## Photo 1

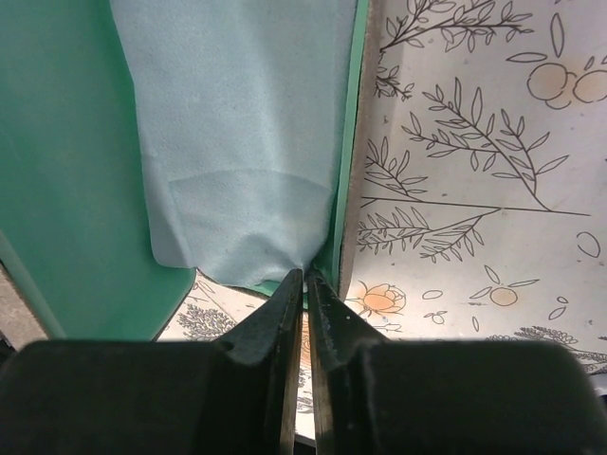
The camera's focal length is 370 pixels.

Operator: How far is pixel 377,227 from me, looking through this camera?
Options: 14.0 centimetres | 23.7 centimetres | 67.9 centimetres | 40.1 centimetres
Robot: 14.0 centimetres
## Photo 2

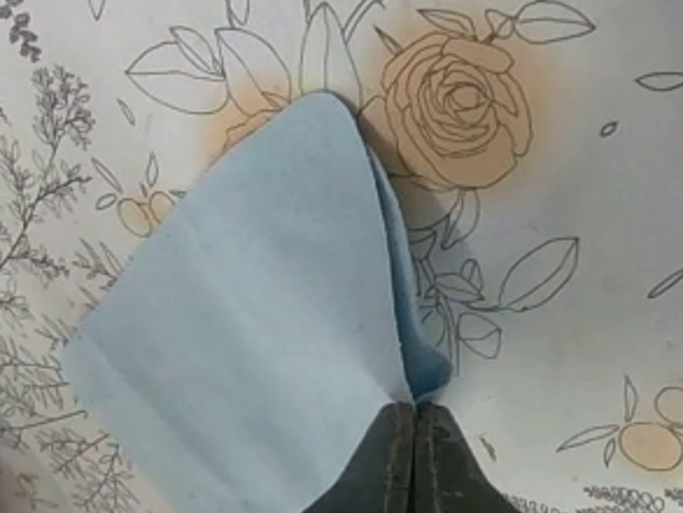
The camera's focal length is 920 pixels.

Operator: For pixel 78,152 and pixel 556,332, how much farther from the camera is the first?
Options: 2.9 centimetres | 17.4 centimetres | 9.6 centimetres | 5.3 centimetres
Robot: 5.3 centimetres
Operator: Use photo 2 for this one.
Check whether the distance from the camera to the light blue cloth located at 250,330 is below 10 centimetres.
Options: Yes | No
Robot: No
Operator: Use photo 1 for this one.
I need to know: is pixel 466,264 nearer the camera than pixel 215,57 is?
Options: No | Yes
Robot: No
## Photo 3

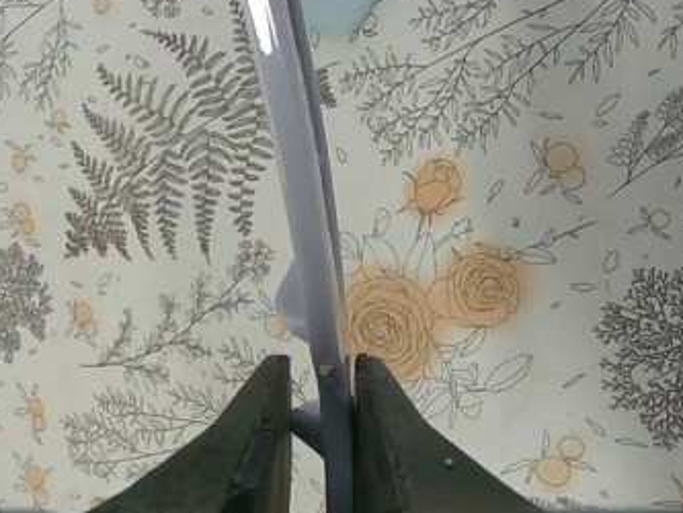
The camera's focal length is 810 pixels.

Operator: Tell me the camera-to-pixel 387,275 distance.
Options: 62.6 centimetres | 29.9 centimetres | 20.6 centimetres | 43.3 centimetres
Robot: 29.9 centimetres
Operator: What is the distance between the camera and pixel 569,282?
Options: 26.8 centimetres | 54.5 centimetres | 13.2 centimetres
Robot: 26.8 centimetres
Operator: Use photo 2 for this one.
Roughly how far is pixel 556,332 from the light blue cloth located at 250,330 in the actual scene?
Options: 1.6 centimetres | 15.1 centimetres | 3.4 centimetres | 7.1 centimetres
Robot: 7.1 centimetres
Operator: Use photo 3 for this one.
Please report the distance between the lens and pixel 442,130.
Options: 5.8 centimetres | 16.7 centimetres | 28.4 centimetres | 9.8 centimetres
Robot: 28.4 centimetres
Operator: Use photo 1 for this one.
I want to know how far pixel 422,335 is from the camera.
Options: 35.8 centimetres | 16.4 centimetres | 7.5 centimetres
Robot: 16.4 centimetres
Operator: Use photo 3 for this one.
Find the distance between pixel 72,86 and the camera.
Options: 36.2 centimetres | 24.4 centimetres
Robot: 36.2 centimetres
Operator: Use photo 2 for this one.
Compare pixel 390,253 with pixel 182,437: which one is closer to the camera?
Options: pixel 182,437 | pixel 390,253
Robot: pixel 390,253
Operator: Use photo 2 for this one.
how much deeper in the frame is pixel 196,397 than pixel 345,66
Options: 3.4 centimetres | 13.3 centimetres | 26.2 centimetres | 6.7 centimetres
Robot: 6.7 centimetres
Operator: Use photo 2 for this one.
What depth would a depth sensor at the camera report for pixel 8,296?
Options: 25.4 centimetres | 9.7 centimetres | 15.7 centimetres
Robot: 25.4 centimetres
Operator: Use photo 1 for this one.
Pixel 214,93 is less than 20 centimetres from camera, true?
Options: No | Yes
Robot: Yes
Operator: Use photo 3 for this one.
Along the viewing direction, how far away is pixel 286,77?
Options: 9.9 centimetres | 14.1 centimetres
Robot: 9.9 centimetres
